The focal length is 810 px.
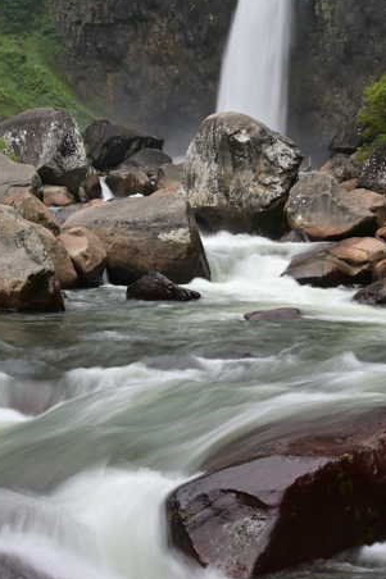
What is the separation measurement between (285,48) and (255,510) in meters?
30.9

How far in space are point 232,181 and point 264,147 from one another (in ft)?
3.24

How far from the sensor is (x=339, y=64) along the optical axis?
3137cm

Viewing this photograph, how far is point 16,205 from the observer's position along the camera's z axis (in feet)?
44.9

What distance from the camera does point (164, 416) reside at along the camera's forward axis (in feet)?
20.0

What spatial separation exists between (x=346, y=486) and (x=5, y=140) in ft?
58.9

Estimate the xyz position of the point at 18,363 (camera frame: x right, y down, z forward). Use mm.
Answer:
(-1628, 685, 7661)

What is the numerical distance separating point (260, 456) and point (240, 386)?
240cm

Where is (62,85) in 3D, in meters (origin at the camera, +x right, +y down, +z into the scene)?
(-6.46, -10.14, 39.96)

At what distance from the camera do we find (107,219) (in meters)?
13.0

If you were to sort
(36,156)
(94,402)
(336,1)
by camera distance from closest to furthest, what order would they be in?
(94,402)
(36,156)
(336,1)

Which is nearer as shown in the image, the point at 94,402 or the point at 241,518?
the point at 241,518

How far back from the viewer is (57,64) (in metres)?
40.7

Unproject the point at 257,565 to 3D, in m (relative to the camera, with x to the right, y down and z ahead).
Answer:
(0.30, 1.29, 3.83)

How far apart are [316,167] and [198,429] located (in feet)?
91.1

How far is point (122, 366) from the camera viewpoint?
7.53m

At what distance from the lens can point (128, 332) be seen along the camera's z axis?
9.13 metres

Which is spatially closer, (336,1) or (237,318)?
(237,318)

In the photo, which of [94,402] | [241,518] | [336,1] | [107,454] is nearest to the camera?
[241,518]

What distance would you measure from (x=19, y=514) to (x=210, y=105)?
115ft

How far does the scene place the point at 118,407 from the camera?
21.0 ft

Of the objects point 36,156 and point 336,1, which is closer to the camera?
point 36,156

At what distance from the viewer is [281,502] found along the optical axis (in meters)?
3.95
